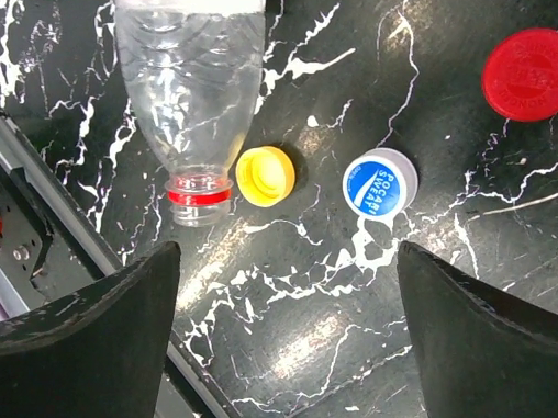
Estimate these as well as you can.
If I want to set a napkin beside the red cap at 535,70 on the side away from the yellow cap at 264,169, which side of the red cap at 535,70 is that in the image, right or left? -> right
With the origin at the yellow cap at 264,169 and x increasing to the left in the image, is the red cap at 535,70's x coordinate positive or negative? -> negative
